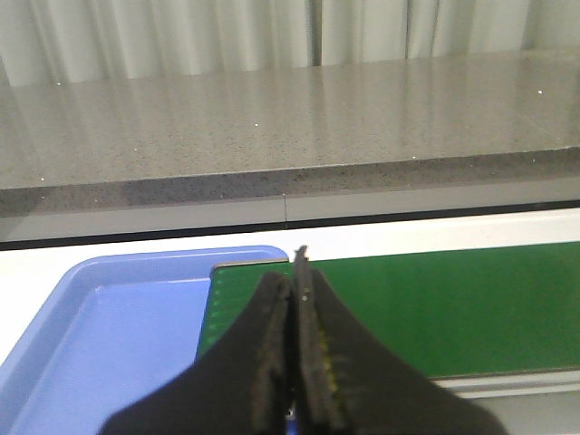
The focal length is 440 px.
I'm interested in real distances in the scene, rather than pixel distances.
Prompt: How much is the distance from the spot at column 223, row 204 to the spot at column 304, row 308?
Response: approximately 525 millimetres

Prompt: Quick one: the spot at column 304, row 308 or the spot at column 543, row 230, which is farther out from the camera?
Response: the spot at column 543, row 230

Prompt: What's the z-distance of the spot at column 344, row 173 from the camera?
Response: approximately 590 millimetres

Prompt: Camera-wise, the spot at column 479, row 334 or the spot at column 223, row 204, which is closer?
Response: the spot at column 479, row 334

